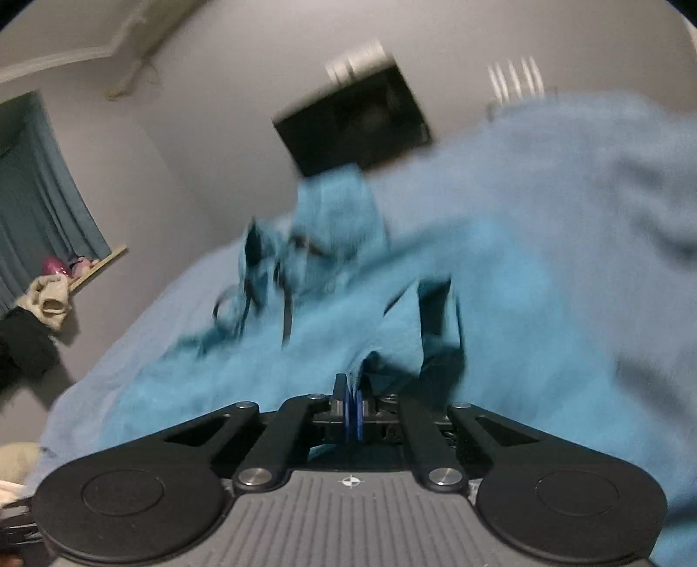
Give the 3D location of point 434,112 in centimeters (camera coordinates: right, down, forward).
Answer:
(45.8, -106.4, 151.9)

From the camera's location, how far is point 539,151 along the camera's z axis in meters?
0.420

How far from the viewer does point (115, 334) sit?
65.97 inches

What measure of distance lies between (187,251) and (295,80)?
1469mm

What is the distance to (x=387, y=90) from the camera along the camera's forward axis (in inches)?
55.30

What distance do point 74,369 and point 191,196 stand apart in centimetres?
154.8

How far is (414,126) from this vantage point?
1.505 meters

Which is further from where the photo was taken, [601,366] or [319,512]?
[601,366]

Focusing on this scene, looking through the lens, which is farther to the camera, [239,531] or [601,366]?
[601,366]

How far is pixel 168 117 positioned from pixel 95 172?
69.4 cm

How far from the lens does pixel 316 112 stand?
1549 mm

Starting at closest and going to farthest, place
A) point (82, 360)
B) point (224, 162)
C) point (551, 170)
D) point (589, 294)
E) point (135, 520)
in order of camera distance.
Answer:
1. point (135, 520)
2. point (589, 294)
3. point (551, 170)
4. point (82, 360)
5. point (224, 162)

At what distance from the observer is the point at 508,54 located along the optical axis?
1.188m

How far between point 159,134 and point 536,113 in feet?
8.417

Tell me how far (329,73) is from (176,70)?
1.212 m

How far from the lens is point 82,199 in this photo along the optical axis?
1568 mm

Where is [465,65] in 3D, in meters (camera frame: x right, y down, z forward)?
(0.610, -1.285, 1.306)

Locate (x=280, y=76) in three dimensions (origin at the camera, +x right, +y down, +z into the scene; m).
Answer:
(-0.431, -1.406, 1.594)

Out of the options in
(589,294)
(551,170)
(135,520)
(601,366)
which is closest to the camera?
(135,520)

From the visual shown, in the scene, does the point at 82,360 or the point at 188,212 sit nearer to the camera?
the point at 82,360

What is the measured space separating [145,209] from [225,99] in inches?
38.78

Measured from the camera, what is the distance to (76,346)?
1.433 metres

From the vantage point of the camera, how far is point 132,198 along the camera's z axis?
1907 mm
